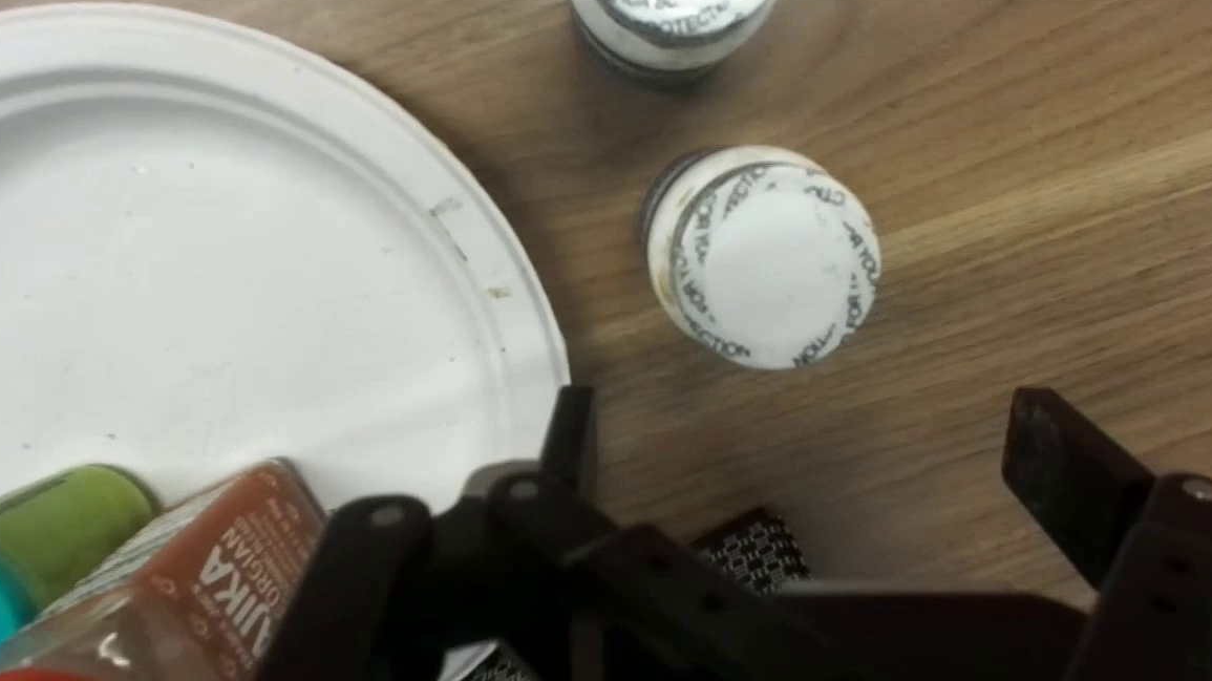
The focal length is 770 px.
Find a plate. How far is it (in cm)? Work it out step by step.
Location: (246, 272)
Opposite edges: (274, 456), (278, 37)
Size in pixels = sqrt((278 - 274)**2 + (456 - 37)**2) = 419 px
Real size ~ 12.1 cm
Distance from the camera = focal length * real size / size in pixels = 770 * 12.1 / 419 = 22.2 cm
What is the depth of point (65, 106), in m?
0.195
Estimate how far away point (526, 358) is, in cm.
21.2
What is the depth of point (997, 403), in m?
0.246
